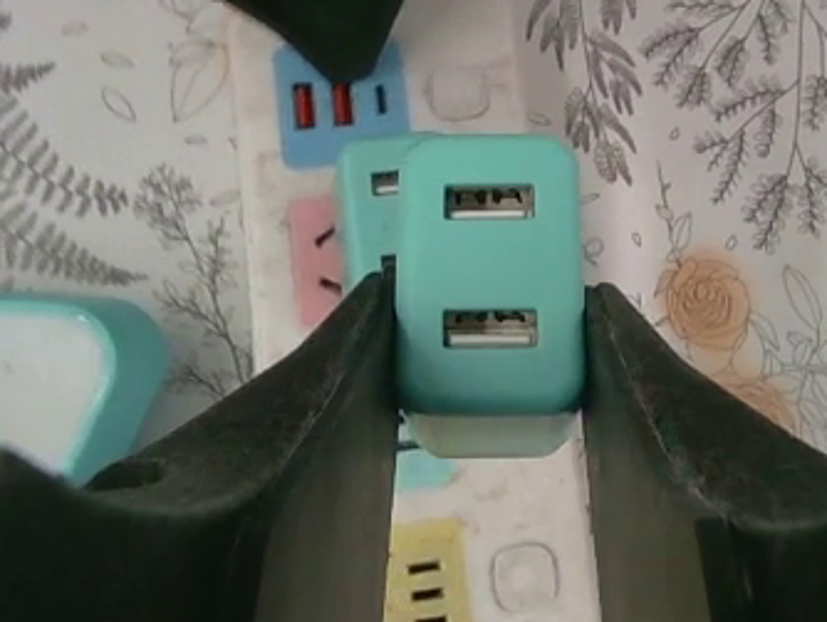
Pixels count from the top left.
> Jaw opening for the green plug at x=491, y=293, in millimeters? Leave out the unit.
25
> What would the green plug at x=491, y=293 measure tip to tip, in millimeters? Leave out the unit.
45
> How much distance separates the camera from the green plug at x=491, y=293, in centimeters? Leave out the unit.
12.8
